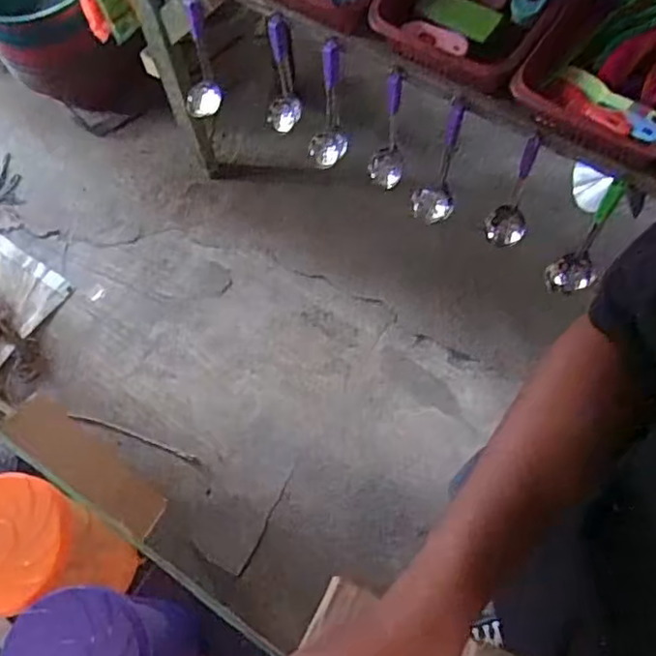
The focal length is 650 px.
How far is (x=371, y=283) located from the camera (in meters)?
1.61

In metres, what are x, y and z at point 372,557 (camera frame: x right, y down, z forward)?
(0.094, 0.488, 1.385)

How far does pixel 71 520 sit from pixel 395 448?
89.0 cm

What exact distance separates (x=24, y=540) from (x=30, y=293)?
1.20 m

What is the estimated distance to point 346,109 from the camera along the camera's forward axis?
1.54 m

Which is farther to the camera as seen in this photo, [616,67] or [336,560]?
[336,560]

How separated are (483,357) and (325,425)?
1.294 feet

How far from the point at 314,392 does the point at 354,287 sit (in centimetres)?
28.7

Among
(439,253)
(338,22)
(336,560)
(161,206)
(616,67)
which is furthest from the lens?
(161,206)

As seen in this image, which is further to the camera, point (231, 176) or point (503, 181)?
point (231, 176)

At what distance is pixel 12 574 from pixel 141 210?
1.32m

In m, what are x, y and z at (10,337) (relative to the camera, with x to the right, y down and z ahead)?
(-0.776, 0.022, 1.591)

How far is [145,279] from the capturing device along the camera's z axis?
5.446ft

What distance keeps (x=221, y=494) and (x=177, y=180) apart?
849mm

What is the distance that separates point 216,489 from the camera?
141.7cm

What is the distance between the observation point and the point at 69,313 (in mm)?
1587

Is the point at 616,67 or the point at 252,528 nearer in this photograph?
the point at 616,67

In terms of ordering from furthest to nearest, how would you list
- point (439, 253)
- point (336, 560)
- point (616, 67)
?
point (439, 253) → point (336, 560) → point (616, 67)

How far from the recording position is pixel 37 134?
1.93 meters

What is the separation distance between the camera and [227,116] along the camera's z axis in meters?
1.78

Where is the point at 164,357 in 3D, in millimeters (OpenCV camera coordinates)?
(-394, 71, 1574)

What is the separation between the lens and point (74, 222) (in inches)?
68.61

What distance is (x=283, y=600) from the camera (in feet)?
4.38
